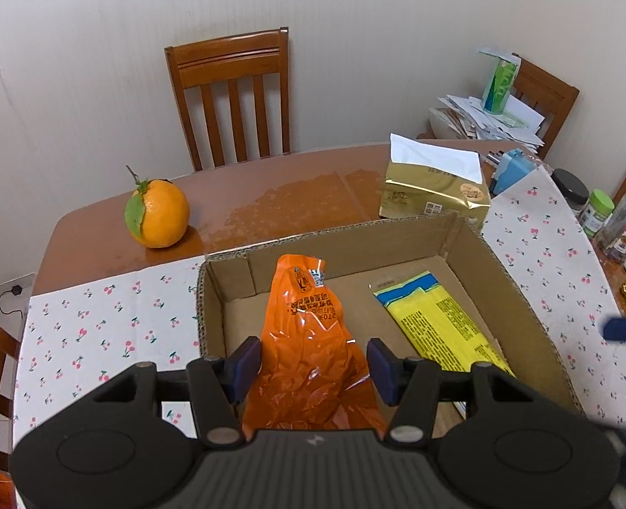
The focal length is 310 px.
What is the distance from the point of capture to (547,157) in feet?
3.35

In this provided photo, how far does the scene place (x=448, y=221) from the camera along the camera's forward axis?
0.973 feet

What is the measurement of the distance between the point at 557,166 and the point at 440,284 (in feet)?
3.94

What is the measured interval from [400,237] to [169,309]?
0.809 ft

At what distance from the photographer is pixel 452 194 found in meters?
0.33

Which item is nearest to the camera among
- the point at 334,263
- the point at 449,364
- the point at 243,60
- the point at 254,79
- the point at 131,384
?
the point at 131,384

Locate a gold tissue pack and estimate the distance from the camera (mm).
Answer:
(436, 190), 338 mm

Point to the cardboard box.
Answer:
(515,282)

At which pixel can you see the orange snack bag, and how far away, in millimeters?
(308, 349), 141 millimeters

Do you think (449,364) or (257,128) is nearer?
(449,364)

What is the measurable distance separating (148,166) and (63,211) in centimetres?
47.3

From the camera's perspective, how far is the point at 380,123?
1206 millimetres

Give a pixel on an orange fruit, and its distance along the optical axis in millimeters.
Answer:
(160, 215), 317 millimeters

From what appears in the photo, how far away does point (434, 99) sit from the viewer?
3.809ft

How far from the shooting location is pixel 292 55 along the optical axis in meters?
0.91

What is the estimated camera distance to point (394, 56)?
3.230 ft

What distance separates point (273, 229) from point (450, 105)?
3.295 ft

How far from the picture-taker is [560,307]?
0.968 ft

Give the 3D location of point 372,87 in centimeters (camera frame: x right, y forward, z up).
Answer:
(22.9, 107.3, 64.9)

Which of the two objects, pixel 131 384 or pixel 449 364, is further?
pixel 449 364

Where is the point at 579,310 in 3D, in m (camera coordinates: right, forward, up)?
(0.345, 0.289, -0.067)

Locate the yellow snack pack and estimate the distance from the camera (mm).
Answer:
[440,324], 255 mm
